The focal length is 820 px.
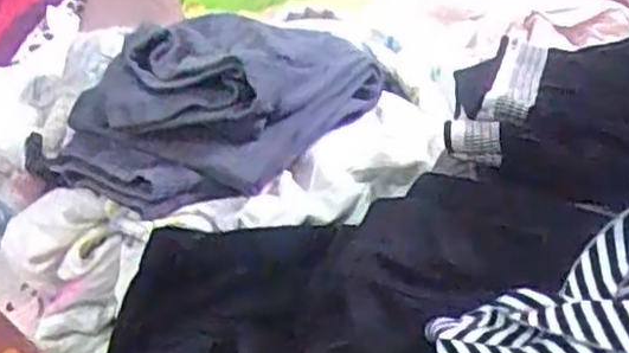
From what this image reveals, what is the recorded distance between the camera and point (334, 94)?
0.803m

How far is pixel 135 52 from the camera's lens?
77.3 cm

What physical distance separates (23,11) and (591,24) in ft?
3.301

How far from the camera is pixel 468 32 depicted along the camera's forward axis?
1.188m

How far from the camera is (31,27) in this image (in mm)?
1429

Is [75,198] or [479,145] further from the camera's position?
[75,198]

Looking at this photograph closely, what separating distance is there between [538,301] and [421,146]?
311 millimetres

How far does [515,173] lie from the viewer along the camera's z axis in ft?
2.201

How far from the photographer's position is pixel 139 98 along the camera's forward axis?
29.24 inches

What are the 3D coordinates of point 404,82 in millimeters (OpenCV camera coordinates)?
(110, -116, 999)

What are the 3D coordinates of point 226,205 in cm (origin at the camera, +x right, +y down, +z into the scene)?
(-7.8, 2.6, 73.6)

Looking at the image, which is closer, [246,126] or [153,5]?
[246,126]

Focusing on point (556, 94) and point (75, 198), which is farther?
point (75, 198)

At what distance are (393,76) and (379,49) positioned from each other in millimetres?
48

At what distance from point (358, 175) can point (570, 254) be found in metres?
0.260

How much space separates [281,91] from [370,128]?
0.175m

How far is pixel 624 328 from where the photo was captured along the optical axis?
1.797ft

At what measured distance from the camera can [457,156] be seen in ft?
2.247

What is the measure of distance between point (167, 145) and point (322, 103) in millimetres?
153

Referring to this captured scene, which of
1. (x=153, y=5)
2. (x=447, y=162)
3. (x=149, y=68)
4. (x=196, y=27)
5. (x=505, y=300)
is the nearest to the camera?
(x=505, y=300)

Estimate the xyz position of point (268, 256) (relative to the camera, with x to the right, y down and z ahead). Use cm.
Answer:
(-3.9, 6.8, 70.0)

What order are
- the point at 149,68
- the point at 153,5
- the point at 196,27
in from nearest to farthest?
the point at 149,68 < the point at 196,27 < the point at 153,5

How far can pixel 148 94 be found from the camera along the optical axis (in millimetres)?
748
